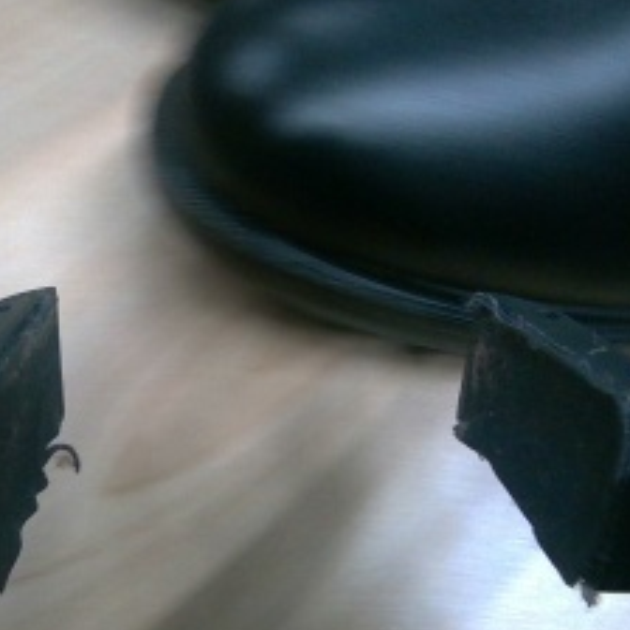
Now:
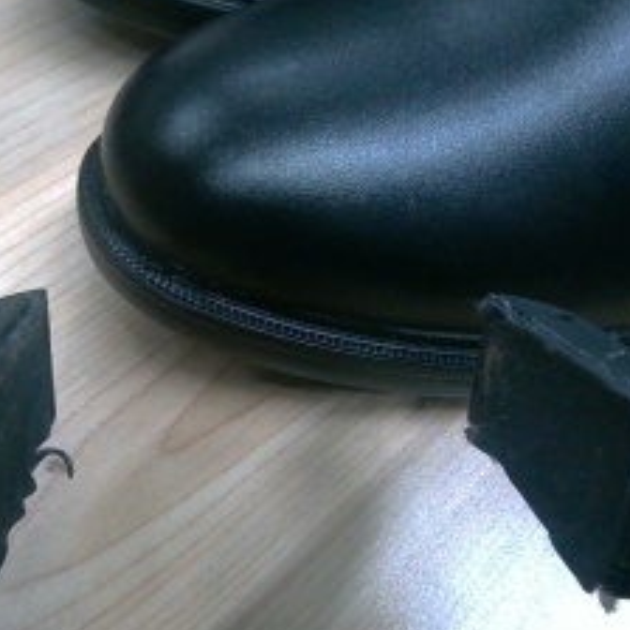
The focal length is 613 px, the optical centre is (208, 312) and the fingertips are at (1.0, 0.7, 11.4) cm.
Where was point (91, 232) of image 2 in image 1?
[161, 165]
